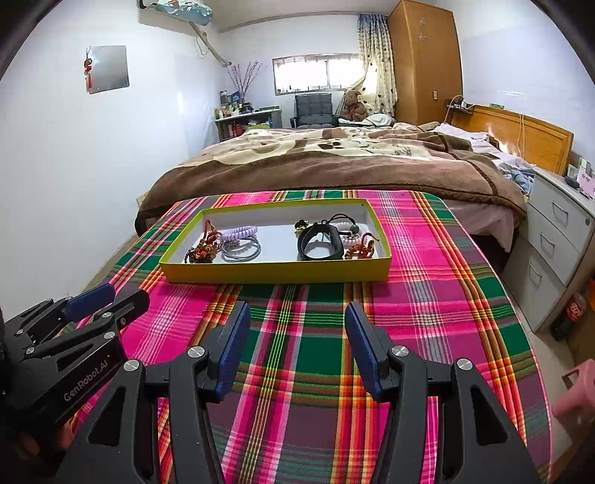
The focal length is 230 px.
### So how far away from us is point x=322, y=444 in this picture? [inches] Answer in a sentence.
Looking through the camera, point x=322, y=444 is about 4.6 inches away.

### Along the viewing direction, how far away is point x=199, y=136? [inches] Answer in a sentence.
The distance from the camera to point x=199, y=136 comes out to 82.1 inches.

### How far away from the viewer does point x=190, y=258 sit? [inches] Answer in a sentence.
The distance between the lens and point x=190, y=258 is 10.9 inches.

### Is it the case that point x=420, y=328 is closer to the camera than point x=408, y=166? True or false?
true

